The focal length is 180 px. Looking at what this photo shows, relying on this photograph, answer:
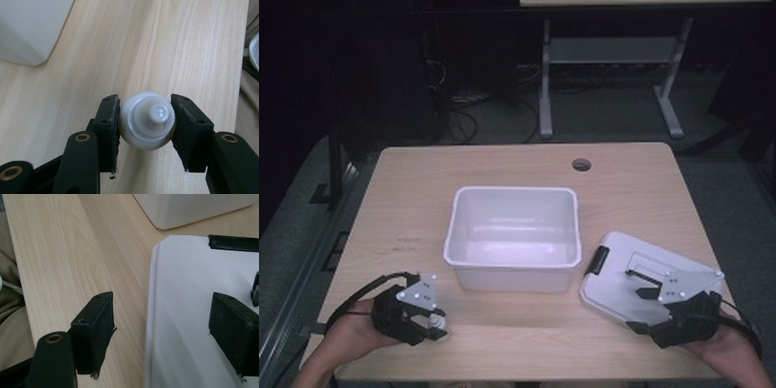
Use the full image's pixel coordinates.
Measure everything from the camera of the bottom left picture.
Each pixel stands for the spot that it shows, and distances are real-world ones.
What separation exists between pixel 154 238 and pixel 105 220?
66 mm

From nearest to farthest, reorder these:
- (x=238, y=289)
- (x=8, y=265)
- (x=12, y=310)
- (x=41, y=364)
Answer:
(x=41, y=364) < (x=238, y=289) < (x=12, y=310) < (x=8, y=265)

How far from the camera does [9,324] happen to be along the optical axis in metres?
0.26

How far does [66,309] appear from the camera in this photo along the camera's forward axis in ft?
0.56

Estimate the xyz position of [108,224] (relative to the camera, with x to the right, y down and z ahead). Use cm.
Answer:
(-2.6, -8.2, 21.8)

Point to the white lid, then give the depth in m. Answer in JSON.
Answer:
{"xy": [192, 296], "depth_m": 0.143}

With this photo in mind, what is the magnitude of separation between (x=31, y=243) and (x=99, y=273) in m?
0.09

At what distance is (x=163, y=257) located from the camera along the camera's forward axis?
0.532ft

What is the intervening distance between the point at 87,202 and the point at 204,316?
204mm

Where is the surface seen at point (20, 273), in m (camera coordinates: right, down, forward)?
(-0.111, -0.018, 0.189)

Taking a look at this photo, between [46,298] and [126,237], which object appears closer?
[46,298]

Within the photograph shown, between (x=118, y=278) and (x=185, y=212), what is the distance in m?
0.11

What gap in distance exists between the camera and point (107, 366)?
14.7cm

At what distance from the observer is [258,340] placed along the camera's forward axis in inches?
2.48

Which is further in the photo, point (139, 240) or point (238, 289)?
point (139, 240)

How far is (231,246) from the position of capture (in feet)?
0.53

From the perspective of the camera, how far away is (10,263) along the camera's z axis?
312mm

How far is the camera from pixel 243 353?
6.7 cm
